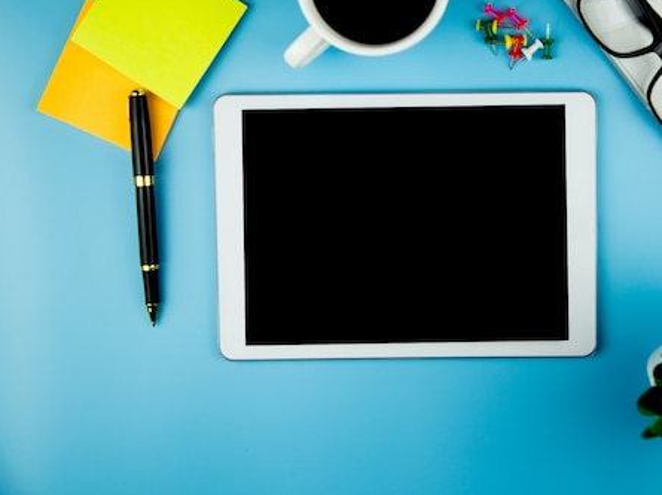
How long is the tablet in actual size, in cm?
23.4 centimeters
dist the black pen @ (146, 195) to the tablet @ (405, 223), in cm?
16.2 centimeters
what length is the black pen
In cm, please.
14.4 centimeters
